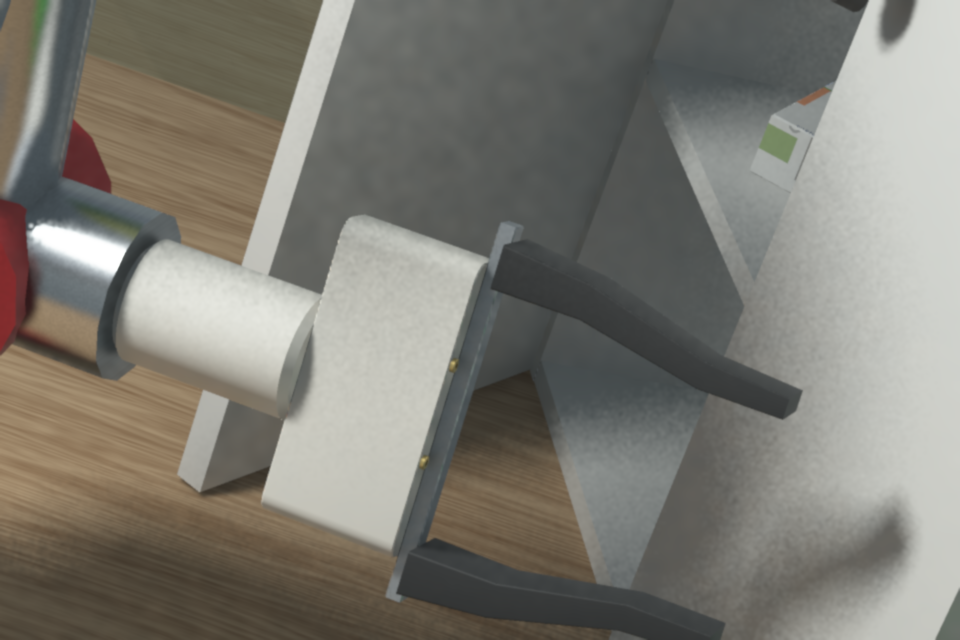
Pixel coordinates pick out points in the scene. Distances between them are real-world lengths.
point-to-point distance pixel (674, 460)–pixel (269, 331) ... 44.0cm
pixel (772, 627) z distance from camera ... 105.3cm
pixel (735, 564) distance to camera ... 109.6cm
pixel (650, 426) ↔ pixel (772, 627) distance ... 34.4cm
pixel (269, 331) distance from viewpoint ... 96.5cm
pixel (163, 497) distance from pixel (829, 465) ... 32.9cm
